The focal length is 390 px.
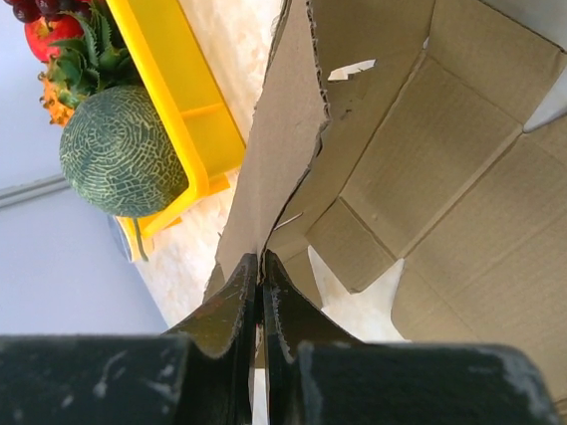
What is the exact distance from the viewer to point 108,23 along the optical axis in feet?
1.075

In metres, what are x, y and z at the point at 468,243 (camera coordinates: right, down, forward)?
(0.095, 0.016, 0.202)

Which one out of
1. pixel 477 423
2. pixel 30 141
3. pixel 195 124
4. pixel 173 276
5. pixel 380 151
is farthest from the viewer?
pixel 30 141

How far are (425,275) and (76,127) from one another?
0.940 feet

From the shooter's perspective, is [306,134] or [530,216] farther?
[530,216]

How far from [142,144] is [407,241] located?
0.214m

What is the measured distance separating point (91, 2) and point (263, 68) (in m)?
0.170

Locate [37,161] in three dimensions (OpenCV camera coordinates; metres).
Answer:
(-0.501, -0.103, 0.772)

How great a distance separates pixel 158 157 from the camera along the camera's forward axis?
0.318m

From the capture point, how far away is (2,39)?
532 millimetres

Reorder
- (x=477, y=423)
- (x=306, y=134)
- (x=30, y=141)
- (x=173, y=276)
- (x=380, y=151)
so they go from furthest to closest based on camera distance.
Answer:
(x=30, y=141)
(x=173, y=276)
(x=380, y=151)
(x=306, y=134)
(x=477, y=423)

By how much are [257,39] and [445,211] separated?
17.1cm

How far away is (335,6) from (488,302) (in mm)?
164

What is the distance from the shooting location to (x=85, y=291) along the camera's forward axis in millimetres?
786

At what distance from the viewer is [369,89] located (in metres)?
0.177

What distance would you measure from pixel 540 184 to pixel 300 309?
134 mm

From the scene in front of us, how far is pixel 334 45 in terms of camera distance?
14.1cm

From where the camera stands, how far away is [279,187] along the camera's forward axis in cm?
12.0

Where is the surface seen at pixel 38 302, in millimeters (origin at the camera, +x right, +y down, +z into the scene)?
(-480, 176, 746)

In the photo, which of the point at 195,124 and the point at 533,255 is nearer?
the point at 533,255

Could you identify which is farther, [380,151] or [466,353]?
[380,151]

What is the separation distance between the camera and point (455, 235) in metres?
0.206

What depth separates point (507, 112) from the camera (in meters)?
0.167
